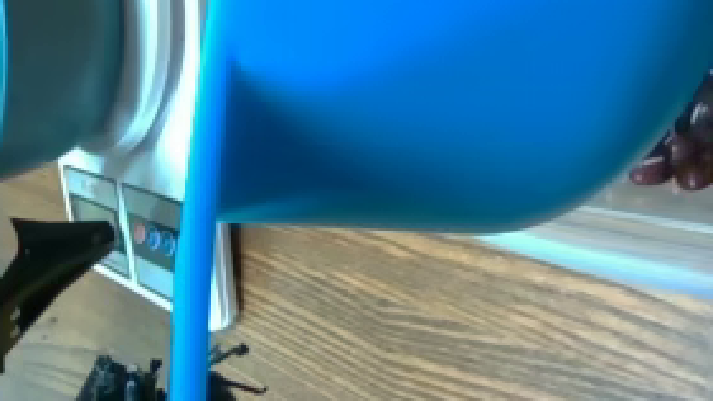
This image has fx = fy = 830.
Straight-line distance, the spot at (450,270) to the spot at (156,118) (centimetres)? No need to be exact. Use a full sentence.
The vector from the spot at (450,270) to the spot at (156,118) has a length of 15 cm.
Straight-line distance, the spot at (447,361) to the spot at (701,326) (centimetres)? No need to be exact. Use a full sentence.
The vector from the spot at (447,361) to the spot at (701,326) has a length of 9 cm.
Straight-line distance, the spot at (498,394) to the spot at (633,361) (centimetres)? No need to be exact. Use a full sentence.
The vector from the spot at (498,394) to the spot at (633,361) has a length of 5 cm.
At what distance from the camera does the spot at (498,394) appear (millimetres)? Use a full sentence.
The spot at (498,394) appears at a camera distance of 284 mm.
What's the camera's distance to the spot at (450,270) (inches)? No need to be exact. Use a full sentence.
The distance from the camera to the spot at (450,270) is 11 in.
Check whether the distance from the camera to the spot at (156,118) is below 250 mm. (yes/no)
no
